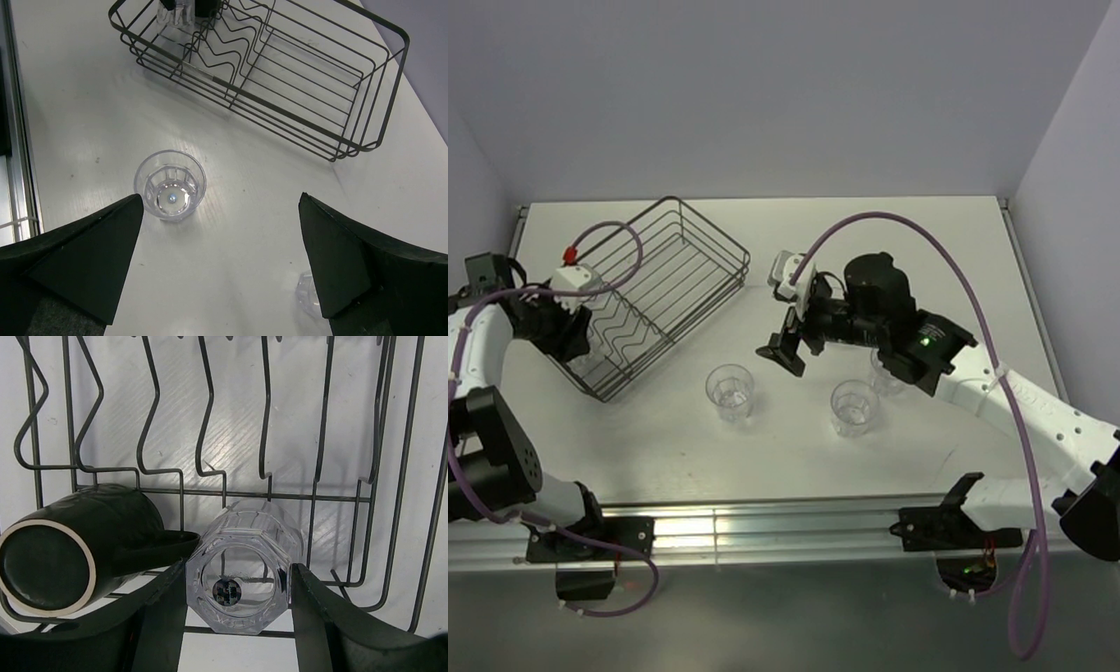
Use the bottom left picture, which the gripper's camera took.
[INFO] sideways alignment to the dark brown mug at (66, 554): Left: 3 inches.
